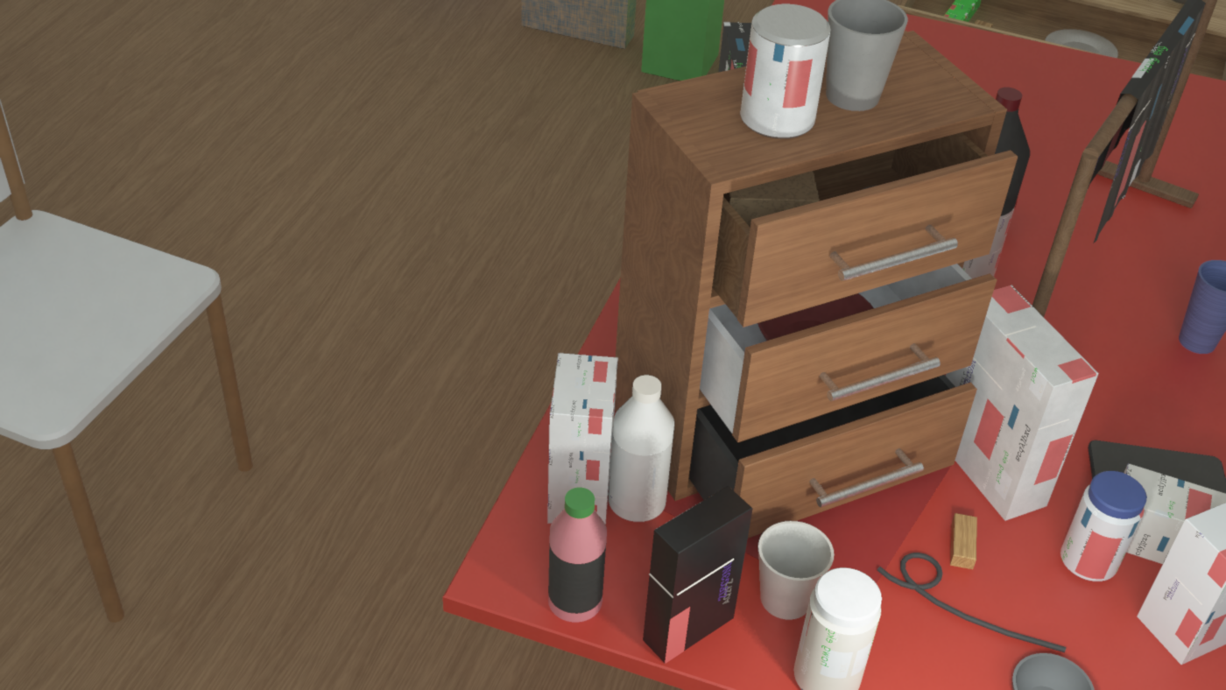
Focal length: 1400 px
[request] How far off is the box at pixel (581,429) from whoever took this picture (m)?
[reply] Maybe 1.47 metres.
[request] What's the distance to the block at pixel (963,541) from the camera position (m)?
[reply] The depth is 1.56 metres.
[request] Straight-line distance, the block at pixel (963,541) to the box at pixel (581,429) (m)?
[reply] Looks like 0.45 metres.
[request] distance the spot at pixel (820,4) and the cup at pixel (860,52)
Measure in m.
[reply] Straight line: 1.18 metres.
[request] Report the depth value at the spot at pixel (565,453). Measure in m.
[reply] The camera is 1.50 metres from the spot at pixel (565,453).
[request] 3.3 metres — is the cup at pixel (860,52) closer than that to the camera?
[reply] Yes
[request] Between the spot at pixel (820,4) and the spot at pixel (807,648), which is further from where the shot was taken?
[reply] It's the spot at pixel (820,4).
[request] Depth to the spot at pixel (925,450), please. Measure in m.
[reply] Looks like 1.60 metres.
